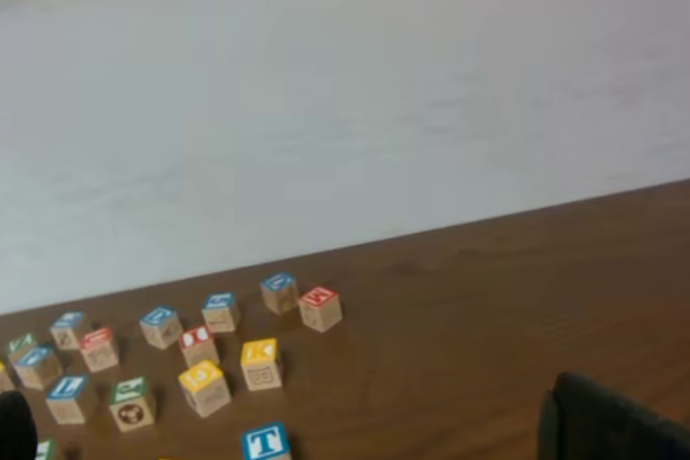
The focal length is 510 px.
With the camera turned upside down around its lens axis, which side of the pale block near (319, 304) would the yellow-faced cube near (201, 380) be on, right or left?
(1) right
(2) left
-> 1
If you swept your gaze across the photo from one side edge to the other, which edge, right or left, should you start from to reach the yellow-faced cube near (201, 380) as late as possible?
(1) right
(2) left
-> 1
